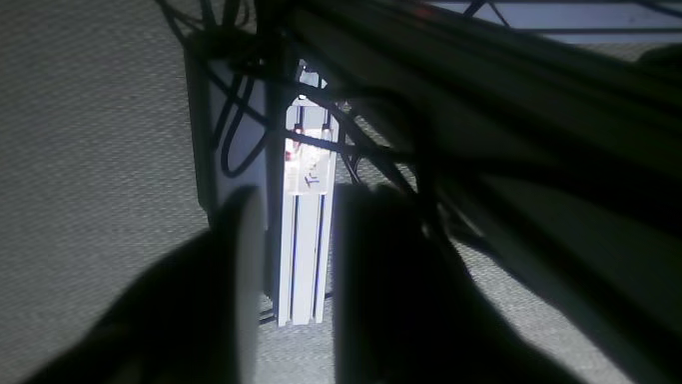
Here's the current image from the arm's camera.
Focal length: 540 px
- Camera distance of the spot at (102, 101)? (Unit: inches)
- Looks like 22.5in.
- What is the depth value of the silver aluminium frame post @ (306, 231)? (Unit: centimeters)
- That's 62.1cm.
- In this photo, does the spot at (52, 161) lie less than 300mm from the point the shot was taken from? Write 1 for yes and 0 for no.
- 0
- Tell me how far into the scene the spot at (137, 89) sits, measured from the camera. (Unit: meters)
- Close to 0.576m.
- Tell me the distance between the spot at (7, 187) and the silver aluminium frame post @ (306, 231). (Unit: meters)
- Around 0.331m, point to point.
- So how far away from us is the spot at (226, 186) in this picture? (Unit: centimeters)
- Its depth is about 57.2cm.
